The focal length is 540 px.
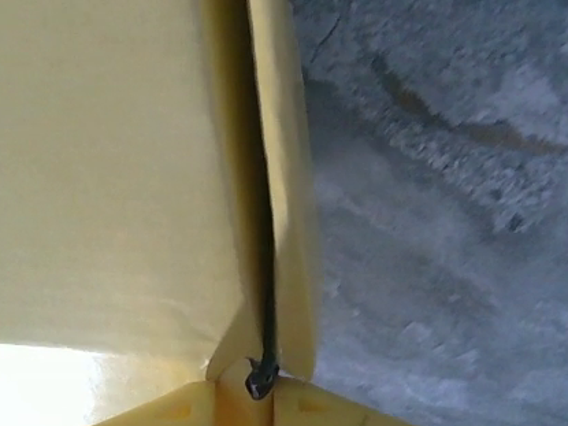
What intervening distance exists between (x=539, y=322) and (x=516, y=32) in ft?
0.189

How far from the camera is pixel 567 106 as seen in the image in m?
0.102

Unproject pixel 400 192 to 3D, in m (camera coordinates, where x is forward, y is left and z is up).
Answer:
(0.113, -0.024, 0.004)

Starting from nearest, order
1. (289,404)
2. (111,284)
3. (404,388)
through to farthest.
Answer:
(289,404)
(111,284)
(404,388)

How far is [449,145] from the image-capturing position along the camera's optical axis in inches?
4.28

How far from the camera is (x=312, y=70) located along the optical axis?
0.364 feet

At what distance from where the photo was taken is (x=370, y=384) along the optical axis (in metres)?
0.125

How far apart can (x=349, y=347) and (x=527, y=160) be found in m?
0.054

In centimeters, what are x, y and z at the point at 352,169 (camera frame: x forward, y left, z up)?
(11.4, -1.4, 0.9)

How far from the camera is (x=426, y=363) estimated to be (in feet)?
0.396

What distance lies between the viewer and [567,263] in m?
0.109

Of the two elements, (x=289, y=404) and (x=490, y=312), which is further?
(x=490, y=312)

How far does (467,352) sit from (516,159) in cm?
4.2

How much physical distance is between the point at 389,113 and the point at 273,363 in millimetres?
55

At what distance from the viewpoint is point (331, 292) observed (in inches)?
4.79

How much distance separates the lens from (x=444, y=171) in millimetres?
110

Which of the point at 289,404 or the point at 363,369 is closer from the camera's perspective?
the point at 289,404

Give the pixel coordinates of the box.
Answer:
[4, 82]
